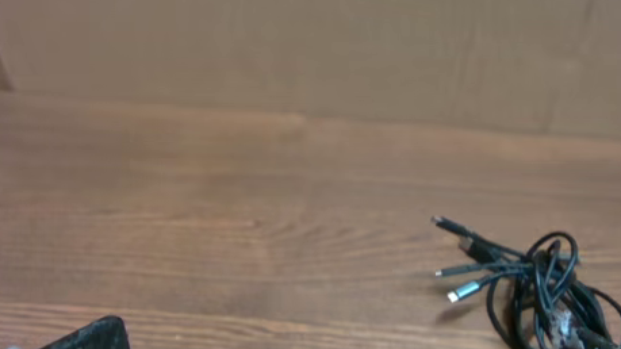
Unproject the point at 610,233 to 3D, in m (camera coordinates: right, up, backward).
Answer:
(0.335, -0.065, -0.458)

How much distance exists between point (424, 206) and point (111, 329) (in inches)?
17.17

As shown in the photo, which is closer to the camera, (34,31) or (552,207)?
(552,207)

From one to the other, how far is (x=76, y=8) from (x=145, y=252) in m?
0.39

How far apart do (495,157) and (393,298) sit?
299 millimetres

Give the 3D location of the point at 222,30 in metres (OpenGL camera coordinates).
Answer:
(-0.119, 0.197, -0.622)

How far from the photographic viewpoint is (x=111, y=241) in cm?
44.2

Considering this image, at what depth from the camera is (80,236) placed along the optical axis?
44.7 cm

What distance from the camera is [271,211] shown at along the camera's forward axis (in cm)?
48.2

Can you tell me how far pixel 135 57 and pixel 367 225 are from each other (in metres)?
0.43

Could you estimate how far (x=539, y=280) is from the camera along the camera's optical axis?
32.2cm

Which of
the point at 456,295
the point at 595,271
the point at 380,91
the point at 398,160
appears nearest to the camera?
the point at 456,295

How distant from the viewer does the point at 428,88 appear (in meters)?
0.64

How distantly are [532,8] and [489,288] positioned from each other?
15.31 inches

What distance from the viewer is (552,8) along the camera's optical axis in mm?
557

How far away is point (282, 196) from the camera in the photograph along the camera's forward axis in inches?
19.82

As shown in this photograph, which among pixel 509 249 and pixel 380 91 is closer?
pixel 509 249

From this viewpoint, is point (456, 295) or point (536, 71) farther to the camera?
point (536, 71)

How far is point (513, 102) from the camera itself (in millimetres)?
632

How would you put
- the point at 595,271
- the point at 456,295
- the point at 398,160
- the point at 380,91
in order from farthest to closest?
1. the point at 380,91
2. the point at 398,160
3. the point at 595,271
4. the point at 456,295

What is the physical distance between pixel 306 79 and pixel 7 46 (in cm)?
42.9

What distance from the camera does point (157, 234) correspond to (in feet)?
1.48

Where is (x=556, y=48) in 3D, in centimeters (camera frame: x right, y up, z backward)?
(34.1, 17.6, -58.3)
